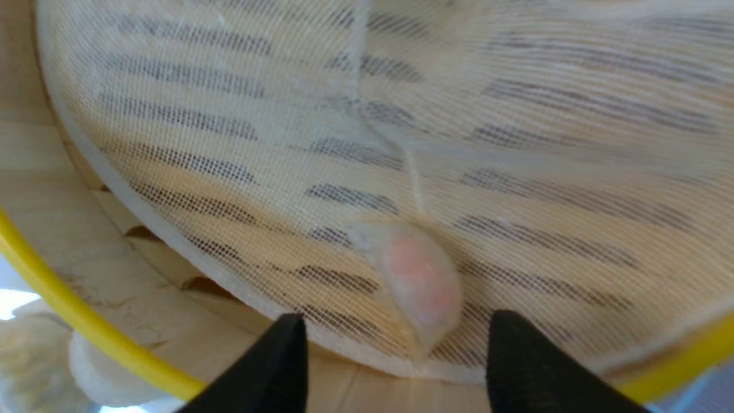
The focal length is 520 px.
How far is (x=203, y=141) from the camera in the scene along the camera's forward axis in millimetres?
148

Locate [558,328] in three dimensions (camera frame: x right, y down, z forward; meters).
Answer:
(0.044, 0.028, 0.128)

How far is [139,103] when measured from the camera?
0.495 feet

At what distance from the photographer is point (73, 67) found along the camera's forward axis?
154mm

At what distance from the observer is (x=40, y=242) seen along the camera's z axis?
130 mm

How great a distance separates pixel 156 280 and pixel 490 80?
10.7 centimetres

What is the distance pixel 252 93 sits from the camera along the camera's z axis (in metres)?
0.144

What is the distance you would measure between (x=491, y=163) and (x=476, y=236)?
1.9 centimetres

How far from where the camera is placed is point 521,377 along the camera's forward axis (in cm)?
9.3

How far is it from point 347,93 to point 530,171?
5.2 centimetres

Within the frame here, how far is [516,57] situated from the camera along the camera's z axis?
132mm

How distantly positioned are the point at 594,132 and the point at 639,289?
0.128ft

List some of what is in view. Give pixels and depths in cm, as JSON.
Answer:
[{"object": "liner", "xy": [516, 171], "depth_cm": 13.2}]

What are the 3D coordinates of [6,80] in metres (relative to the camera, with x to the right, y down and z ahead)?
(-0.100, -0.037, 0.140)

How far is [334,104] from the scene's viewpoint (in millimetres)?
141
